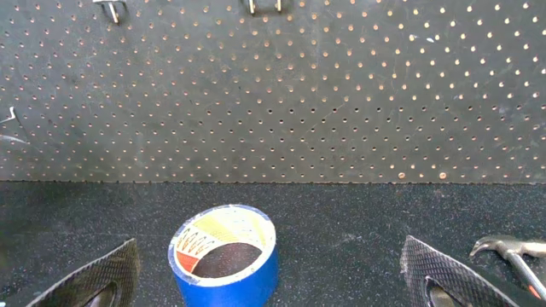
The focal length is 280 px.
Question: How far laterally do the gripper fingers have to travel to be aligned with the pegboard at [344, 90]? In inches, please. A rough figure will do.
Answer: That's 3 inches right.

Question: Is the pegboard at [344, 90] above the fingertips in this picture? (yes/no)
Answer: Yes.

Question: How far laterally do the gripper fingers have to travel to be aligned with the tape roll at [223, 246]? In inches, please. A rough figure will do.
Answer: That's 2 inches left.

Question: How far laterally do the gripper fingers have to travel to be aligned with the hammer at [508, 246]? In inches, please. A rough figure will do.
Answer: That's 9 inches right.

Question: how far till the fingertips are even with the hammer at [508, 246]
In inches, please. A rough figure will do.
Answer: 5 inches.

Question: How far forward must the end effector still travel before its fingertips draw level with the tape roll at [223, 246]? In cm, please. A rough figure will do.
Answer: 14 centimeters forward.

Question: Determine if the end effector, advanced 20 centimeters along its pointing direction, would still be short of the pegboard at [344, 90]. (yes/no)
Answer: yes

